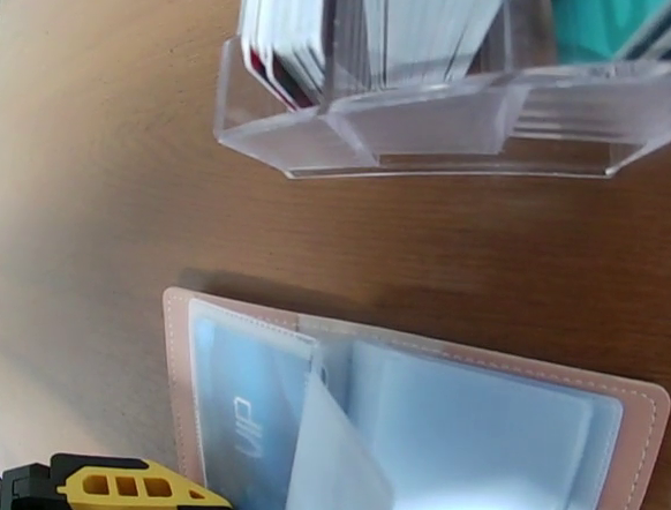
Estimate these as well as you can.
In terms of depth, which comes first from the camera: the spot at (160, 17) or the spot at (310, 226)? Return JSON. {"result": "spot at (310, 226)"}
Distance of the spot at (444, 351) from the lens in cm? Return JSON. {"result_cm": 12.1}
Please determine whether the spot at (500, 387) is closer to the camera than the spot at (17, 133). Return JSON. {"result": true}
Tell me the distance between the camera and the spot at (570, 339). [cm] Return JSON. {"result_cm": 10.4}
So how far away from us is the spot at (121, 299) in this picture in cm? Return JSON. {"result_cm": 20.5}
